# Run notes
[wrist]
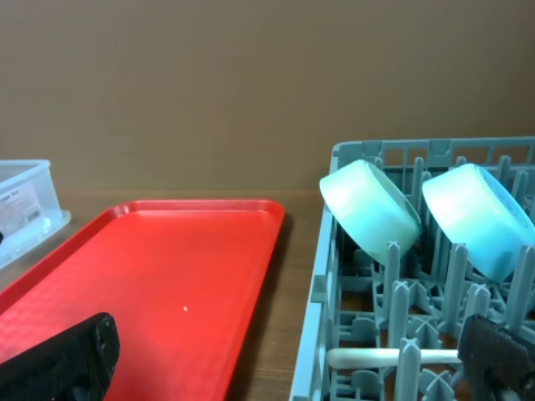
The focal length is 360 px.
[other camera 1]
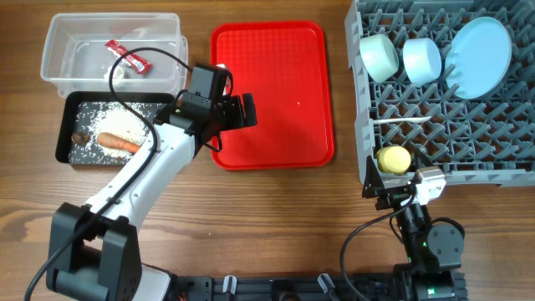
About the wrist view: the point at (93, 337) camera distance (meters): 0.086
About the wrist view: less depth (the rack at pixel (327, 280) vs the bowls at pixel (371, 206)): rack
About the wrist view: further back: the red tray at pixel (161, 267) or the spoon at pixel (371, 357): red tray
